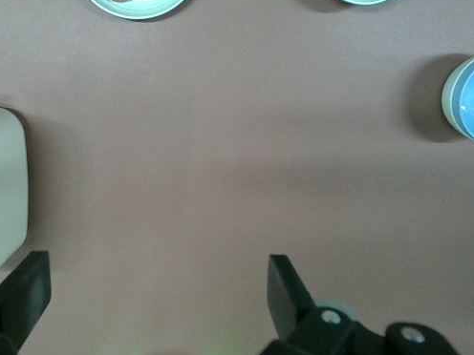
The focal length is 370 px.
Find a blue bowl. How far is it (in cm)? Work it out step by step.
Location: (463, 99)
Opposite edges: (463, 63), (463, 134)
Size in pixels = 134 - 63 = 71 px
Physical size: about 10.0 cm
Distance = focal length * physical size / size in pixels = 370 * 10.0 / 71 = 52.1 cm
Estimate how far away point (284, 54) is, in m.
0.56
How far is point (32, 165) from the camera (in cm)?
61.4
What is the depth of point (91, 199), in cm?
62.0
